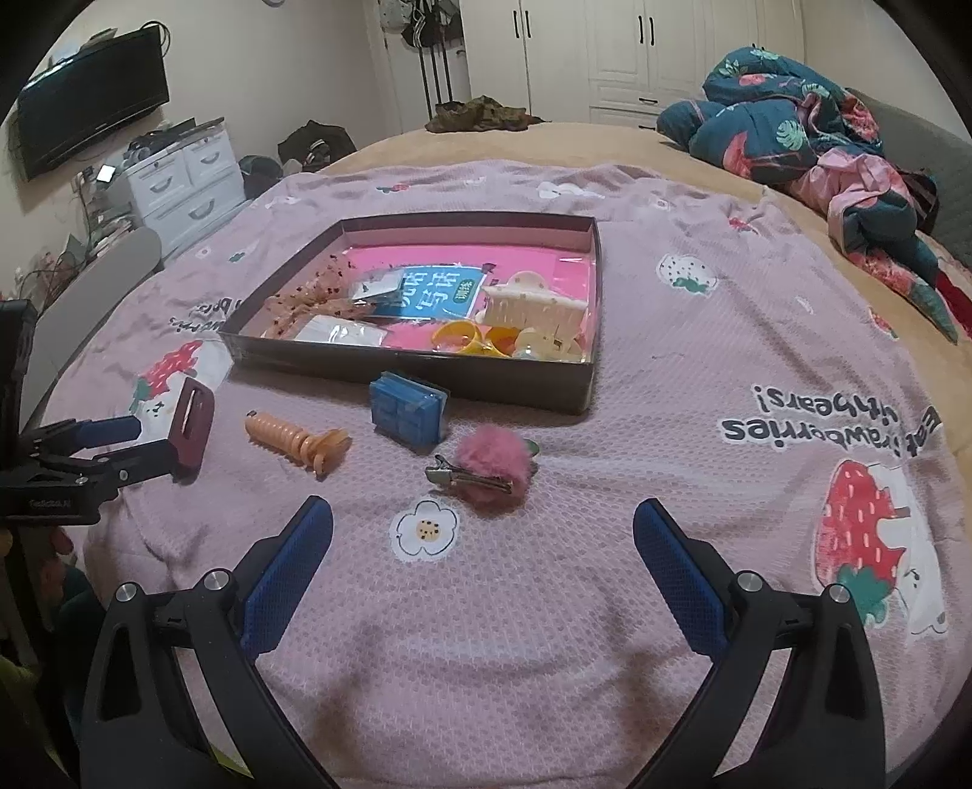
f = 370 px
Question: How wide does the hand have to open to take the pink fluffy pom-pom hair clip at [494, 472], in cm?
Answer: 3.9 centimeters

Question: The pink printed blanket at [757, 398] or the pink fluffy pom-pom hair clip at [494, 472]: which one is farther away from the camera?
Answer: The pink printed blanket

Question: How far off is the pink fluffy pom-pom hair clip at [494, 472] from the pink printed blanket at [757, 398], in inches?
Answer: 7.3 inches

